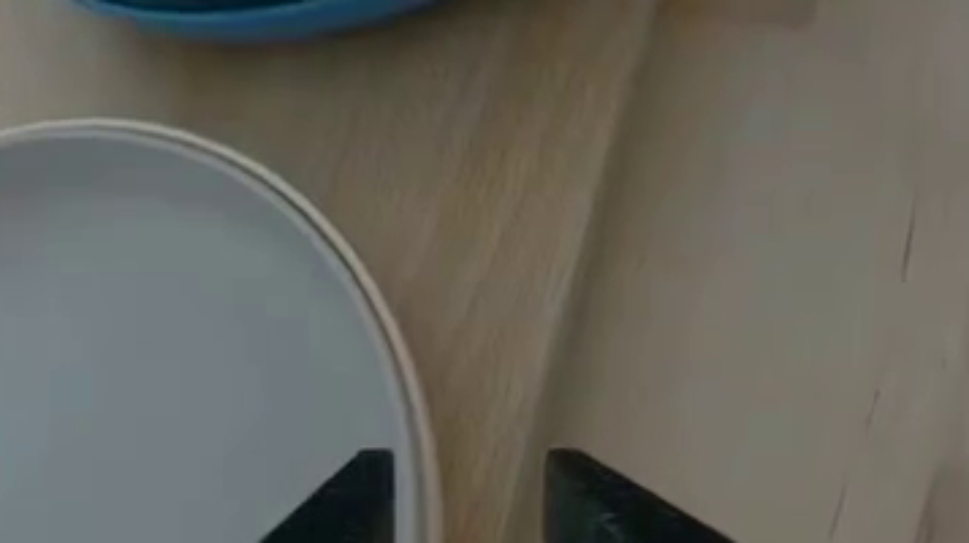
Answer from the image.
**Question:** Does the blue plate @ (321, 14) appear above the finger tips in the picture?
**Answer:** yes

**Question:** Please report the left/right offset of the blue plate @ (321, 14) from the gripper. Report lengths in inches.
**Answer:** left by 1.1

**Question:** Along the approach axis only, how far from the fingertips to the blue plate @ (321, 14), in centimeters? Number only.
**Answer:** 10.2

